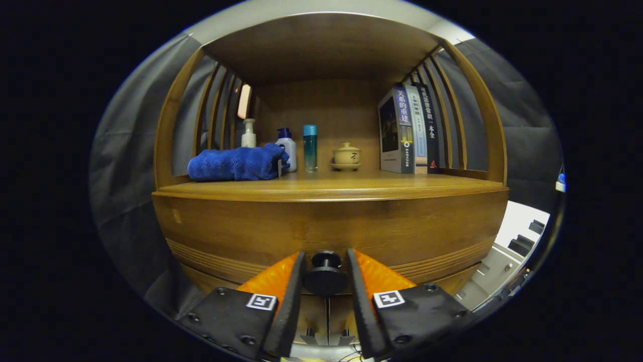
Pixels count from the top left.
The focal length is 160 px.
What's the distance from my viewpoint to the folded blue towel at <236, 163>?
I'd estimate 23.7 cm.

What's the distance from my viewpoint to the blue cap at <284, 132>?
I'd estimate 45.0 cm.

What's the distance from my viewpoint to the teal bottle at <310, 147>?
I'd estimate 44.2 cm.

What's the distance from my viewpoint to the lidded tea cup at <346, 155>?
I'd estimate 43.5 cm.

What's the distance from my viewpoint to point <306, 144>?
I'd estimate 44.4 cm.

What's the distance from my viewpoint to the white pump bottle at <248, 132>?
I'd estimate 43.7 cm.

